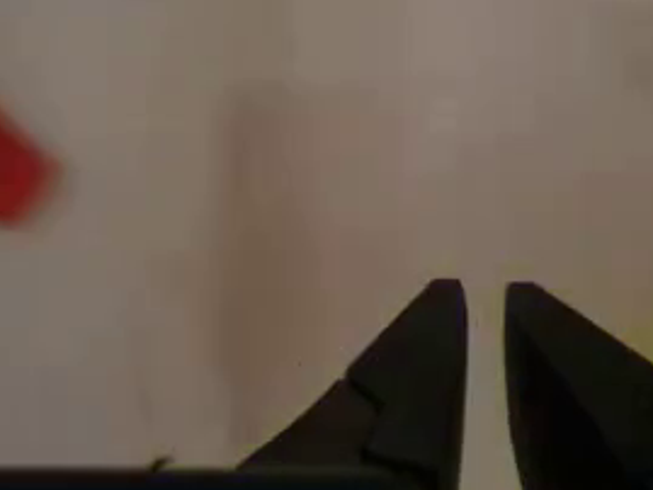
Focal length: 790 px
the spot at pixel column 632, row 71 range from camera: 17 centimeters.
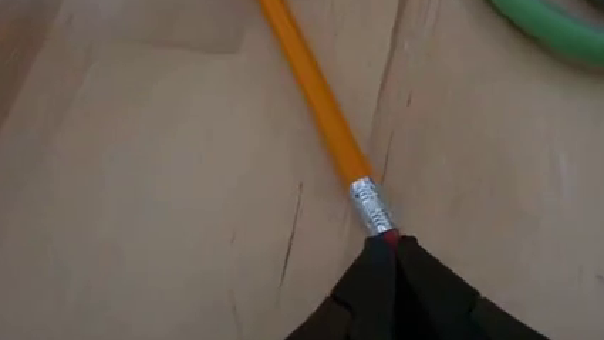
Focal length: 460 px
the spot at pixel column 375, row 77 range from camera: 12 centimeters.
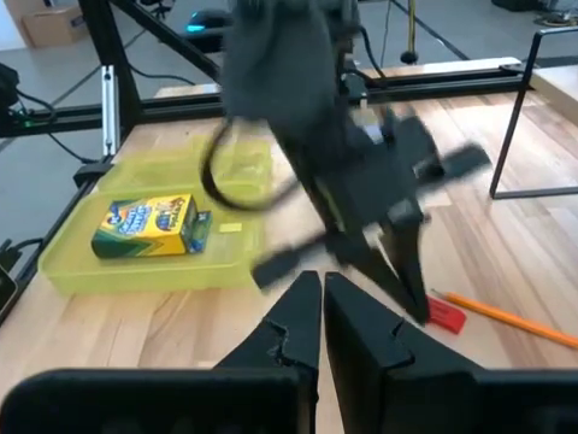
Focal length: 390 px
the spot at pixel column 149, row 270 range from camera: 36 centimeters.
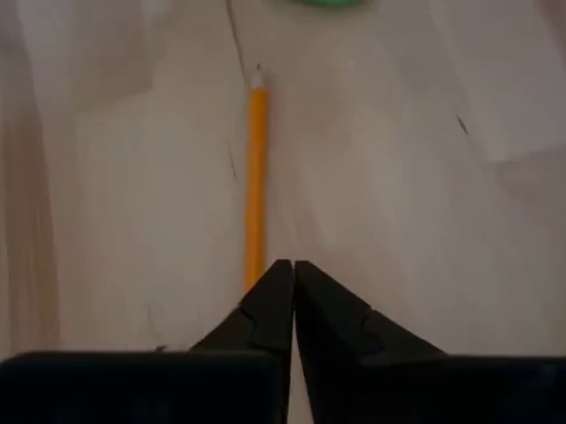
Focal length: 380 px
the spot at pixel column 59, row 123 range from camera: 19 centimeters.
